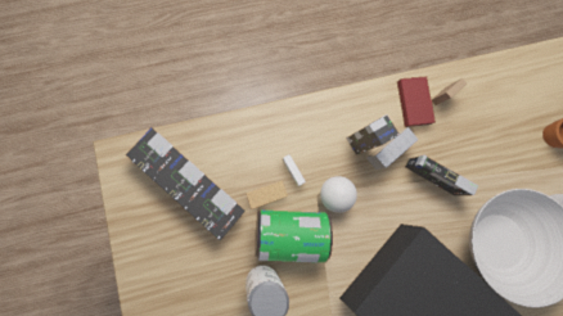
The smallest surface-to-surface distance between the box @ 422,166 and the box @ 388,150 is 21 millimetres.
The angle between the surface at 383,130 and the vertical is 89°.
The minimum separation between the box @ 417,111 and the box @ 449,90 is 8 millimetres.
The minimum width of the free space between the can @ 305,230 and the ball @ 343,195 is 9 millimetres.
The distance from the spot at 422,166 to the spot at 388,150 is 55 millimetres.
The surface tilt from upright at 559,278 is 25°.
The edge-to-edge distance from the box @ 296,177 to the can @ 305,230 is 41 millimetres.
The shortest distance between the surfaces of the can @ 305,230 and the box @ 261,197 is 11 millimetres.
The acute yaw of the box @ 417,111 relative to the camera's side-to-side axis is 84°.
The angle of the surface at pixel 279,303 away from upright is 88°.
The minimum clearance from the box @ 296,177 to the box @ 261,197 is 18 millimetres.
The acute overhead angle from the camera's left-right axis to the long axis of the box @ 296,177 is 60°.
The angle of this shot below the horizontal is 81°.
